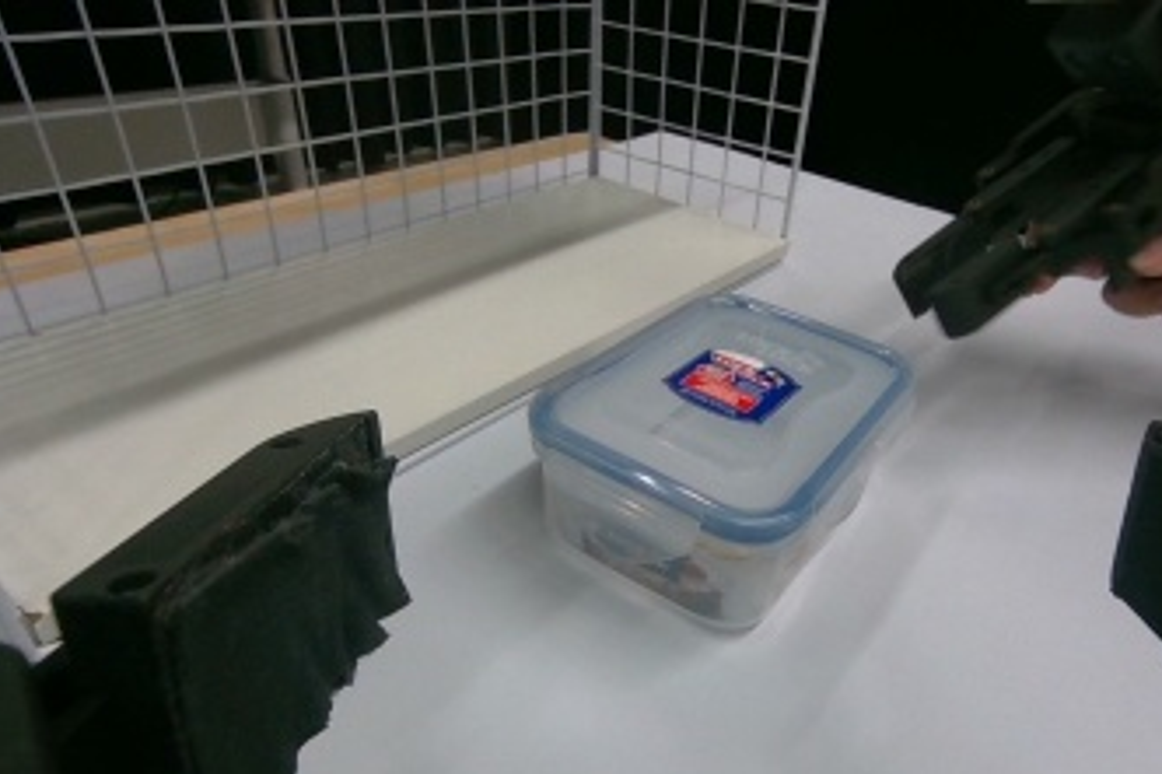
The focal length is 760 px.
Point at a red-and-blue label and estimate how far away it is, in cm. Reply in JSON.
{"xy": [726, 379], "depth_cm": 25.0}
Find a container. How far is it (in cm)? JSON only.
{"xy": [712, 432], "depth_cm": 22.6}
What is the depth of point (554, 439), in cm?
22.1
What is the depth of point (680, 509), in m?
0.203
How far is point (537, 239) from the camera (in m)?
0.427
